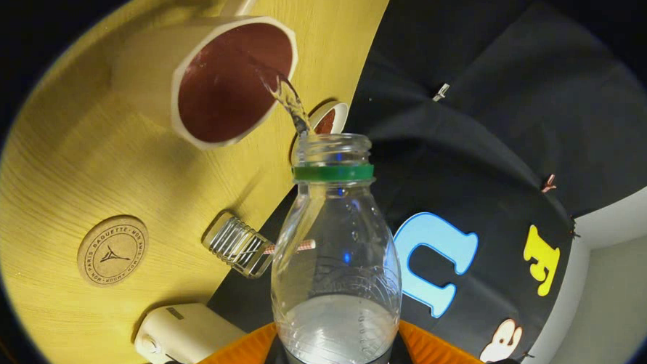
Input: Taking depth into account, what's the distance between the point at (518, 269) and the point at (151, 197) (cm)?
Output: Best guess: 110.8 centimeters.
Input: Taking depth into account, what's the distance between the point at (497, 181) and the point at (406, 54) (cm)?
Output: Best guess: 69.9 centimeters.
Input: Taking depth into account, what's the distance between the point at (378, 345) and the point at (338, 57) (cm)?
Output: Best guess: 50.7 centimeters.
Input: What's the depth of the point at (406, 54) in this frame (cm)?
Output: Approximately 76.0 centimeters.
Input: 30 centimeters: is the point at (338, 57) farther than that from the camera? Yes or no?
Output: yes
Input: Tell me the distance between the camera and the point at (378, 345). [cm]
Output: Close to 8.0 centimeters.
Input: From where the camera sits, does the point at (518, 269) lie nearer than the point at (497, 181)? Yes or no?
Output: yes
